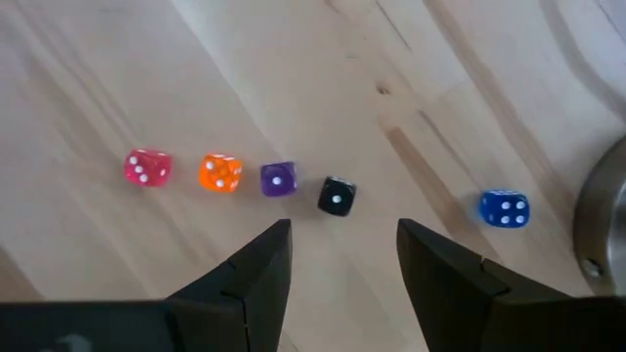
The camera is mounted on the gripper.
Q: Does the orange die at (x=220, y=173) sit right of your fingertips?
A: no
Q: Assume the gripper stays where it is. Does the blue die at (x=504, y=209) need to move right to align with it?
A: no
Q: Is a 10 mm forward movement of the gripper going to overshoot the orange die at (x=220, y=173) with the fingertips?
A: no
Q: In the wrist camera image, does the purple die at (x=277, y=180) need to be moved right or left to be at the pink die at (x=148, y=167)?
A: left
Q: Across the image, toward the black die at (x=336, y=196), which way does the pink die at (x=148, y=167) need to go? Left or right?
A: right
